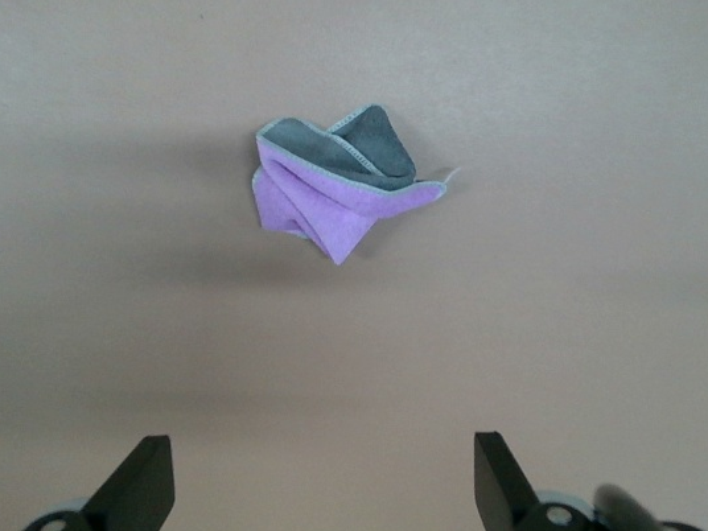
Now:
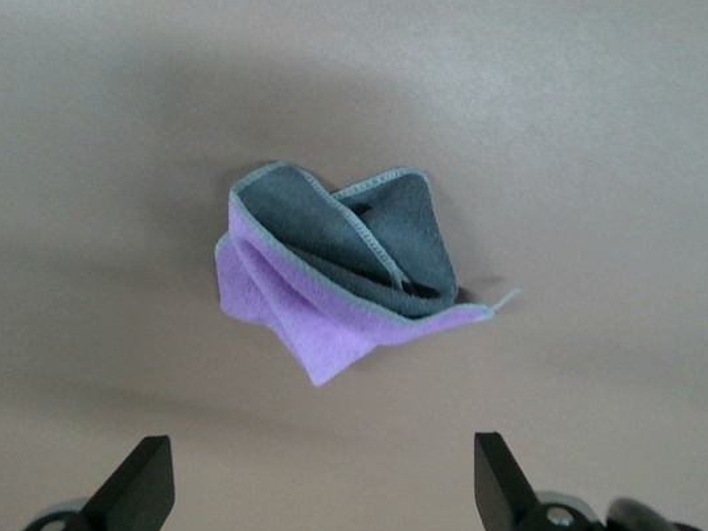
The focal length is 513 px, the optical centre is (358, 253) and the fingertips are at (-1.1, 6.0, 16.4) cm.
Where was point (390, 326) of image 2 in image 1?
[376, 199]
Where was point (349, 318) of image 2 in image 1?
[348, 197]
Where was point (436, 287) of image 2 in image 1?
[402, 173]
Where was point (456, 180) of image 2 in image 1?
[403, 104]
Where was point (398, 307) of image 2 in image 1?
[378, 184]
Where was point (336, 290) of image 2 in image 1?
[336, 178]
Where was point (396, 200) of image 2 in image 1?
[365, 122]
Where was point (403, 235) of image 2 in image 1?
[374, 144]
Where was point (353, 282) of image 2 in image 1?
[346, 173]
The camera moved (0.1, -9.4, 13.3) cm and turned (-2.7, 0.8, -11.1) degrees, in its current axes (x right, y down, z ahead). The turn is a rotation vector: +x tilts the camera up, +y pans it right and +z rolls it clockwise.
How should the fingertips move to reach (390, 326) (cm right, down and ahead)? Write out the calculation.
Same point in image 1: (376, 199)
Lens distortion: small
Corrected for the turn = (376, 199) rotated by (2.7, -0.8, 11.1) degrees = (381, 178)
Shift in y = 178 − 326 = -148 px
Pixels from centre = 178 − 253 = -75 px
Depth = (focal length × move down − pixels from centre × move ahead) ÷ shift = (513 × (-9.4) − (-75) × 13.3) ÷ (-148) = (-4822.2 − (-997.5)) ÷ (-148) = -3824.7 ÷ (-148) = 25.8 cm
Right of the camera = (x − centre x) × depth ÷ focal length = (390 − 358) × 25.8 ÷ 513 = 1.6 cm
Down from the camera = (y − centre y) × depth ÷ focal length = (326 − 253) × 25.8 ÷ 513 = 3.7 cm
Offset = (right, down, depth) − fingertips = (1.6, 3.7, 25.8) − (-1.1, 6.0, 16.4) = (2.7, -2.3, 9.4) cm
Between the fingers? no
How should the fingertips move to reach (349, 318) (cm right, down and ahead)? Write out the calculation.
Same point in image 1: (348, 197)
Lens distortion: small
Corrected for the turn = (348, 197) rotated by (2.7, -0.8, 11.1) degrees = (354, 171)
Shift in y = 171 − 318 = -147 px
Pixels from centre = 171 − 253 = -82 px
Depth = (focal length × move down − pixels from centre × move ahead) ÷ shift = (513 × (-9.4) − (-82) × 13.3) ÷ (-147) = (-4822.2 − (-1090.6)) ÷ (-147) = -3731.6 ÷ (-147) = 25.4 cm
Right of the camera = (x − centre x) × depth ÷ focal length = (349 − 358) × 25.4 ÷ 513 = -0.4 cm
Down from the camera = (y − centre y) × depth ÷ focal length = (318 − 253) × 25.4 ÷ 513 = 3.2 cm
Offset = (right, down, depth) − fingertips = (-0.4, 3.2, 25.4) − (-1.1, 6.0, 16.4) = (0.7, -2.8, 9.0) cm
Between the fingers? no
